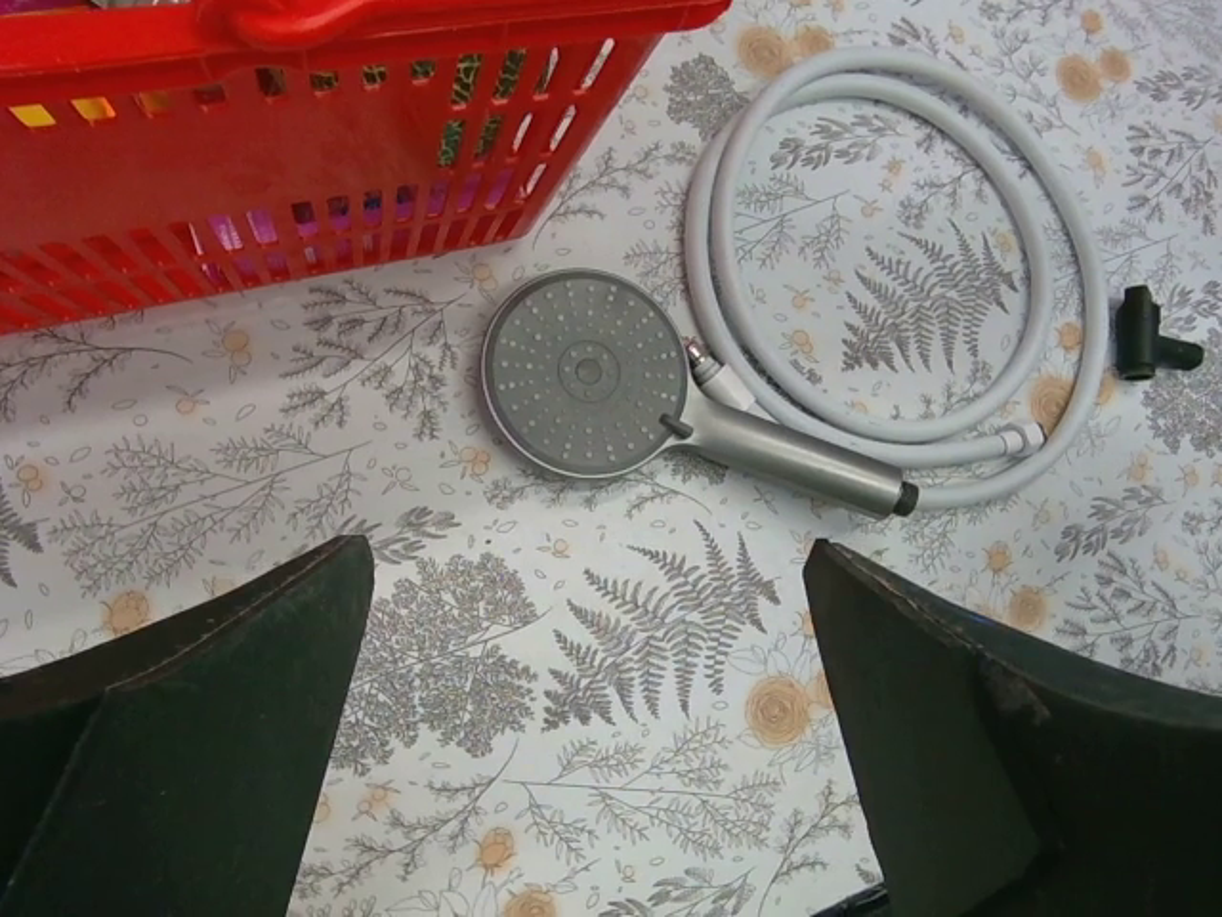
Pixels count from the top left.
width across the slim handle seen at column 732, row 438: 3.0cm
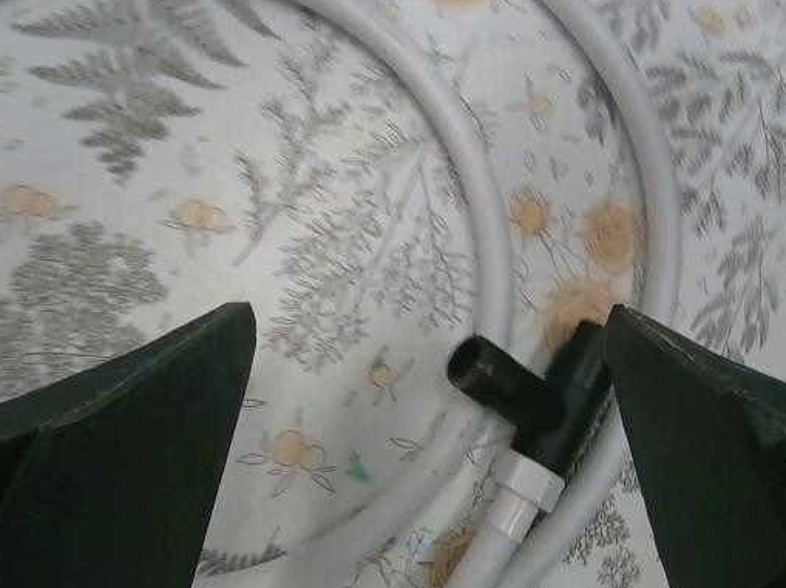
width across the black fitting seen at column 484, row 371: 1.9cm
